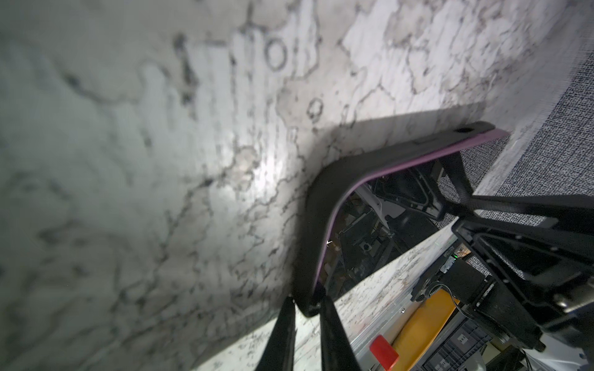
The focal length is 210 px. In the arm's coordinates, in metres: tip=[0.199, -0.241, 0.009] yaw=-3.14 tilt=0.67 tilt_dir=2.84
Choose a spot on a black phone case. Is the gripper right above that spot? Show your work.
Black phone case: pixel (321, 198)
Where the gripper would land: (295, 298)
Gap right in the picture ≈ 0.007 m
Gap up in the picture ≈ 0.058 m
Picture right, in the arm's axes = (cos(yaw), sin(yaw)) = (cos(-3.14), sin(-3.14)) = (-1.000, -0.002)
Picture up, in the arm's axes = (-sin(yaw), cos(yaw)) = (0.002, -1.000)
Move = gap right × picture right + gap up × picture up = 0.007 × (-1.000, -0.002) + 0.058 × (0.002, -1.000) = (-0.007, -0.058) m
Goal = tip + move = (0.199, -0.241) + (-0.007, -0.058) = (0.192, -0.299) m
Length of the move = √((-0.007)² + (-0.058)²) = 0.058 m
Lined up (within 0.02 m)? 0.058 ≥ 0.02, so no
